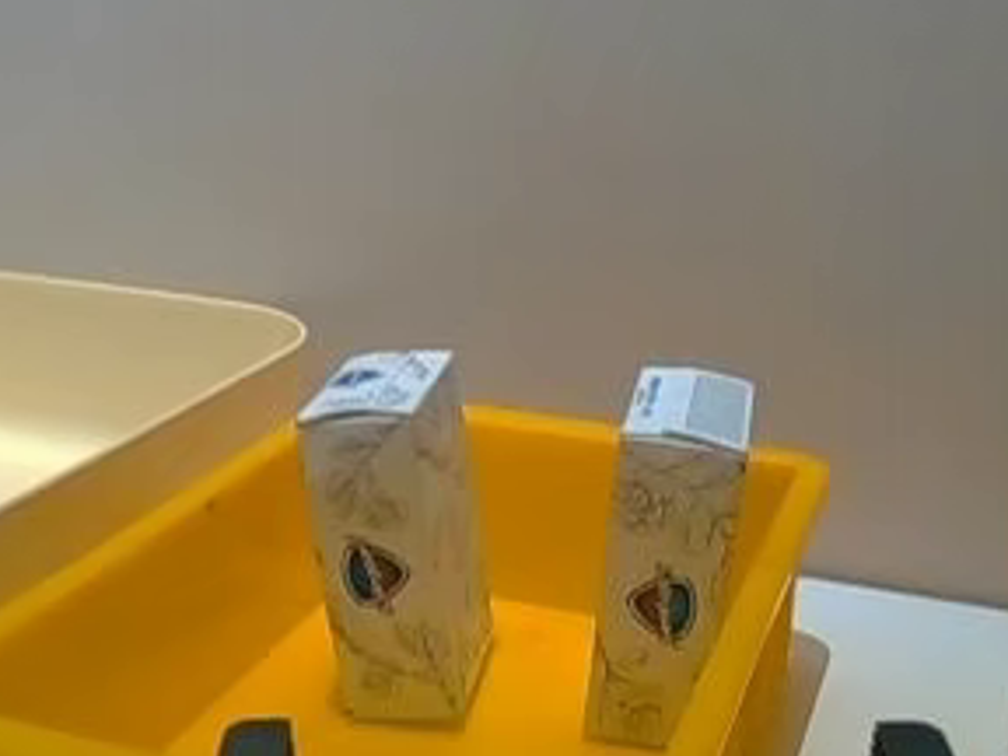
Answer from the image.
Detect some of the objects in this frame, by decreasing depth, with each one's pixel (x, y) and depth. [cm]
- small beige box: [383, 442]; 38.0 cm
- small beige box: [684, 435]; 37.0 cm

